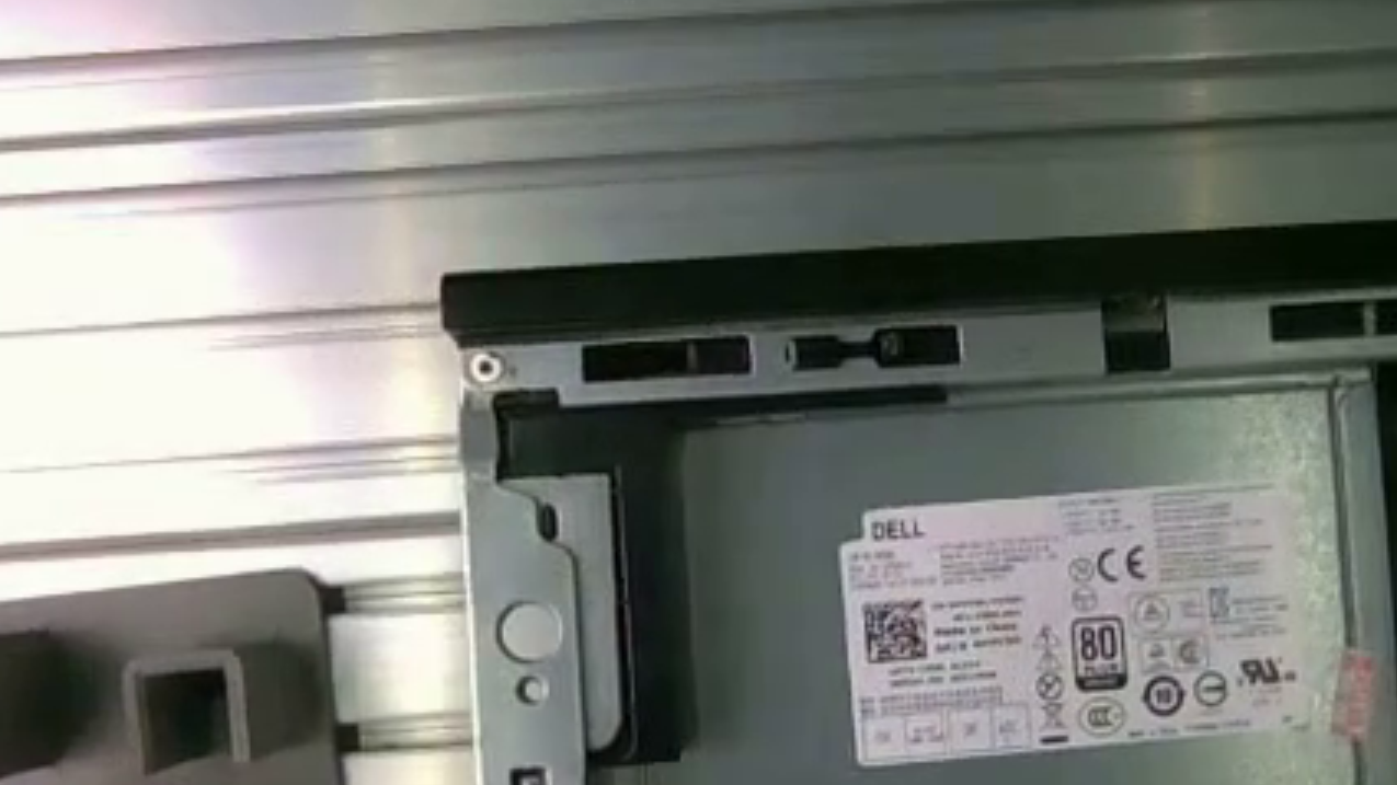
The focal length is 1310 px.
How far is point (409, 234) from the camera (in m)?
0.37
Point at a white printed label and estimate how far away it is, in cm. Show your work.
Pixel: (1122, 615)
Endpoints: (849, 640), (1288, 603)
Size in the image = √((1288 − 849)² + (640 − 603)²) = 441 px
Actual size ≈ 7.5 cm
Depth = focal length × actual size ÷ size in the image = 1310 × 7.5 ÷ 441 = 22.3 cm
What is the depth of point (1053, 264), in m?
0.21
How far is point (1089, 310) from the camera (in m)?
0.21
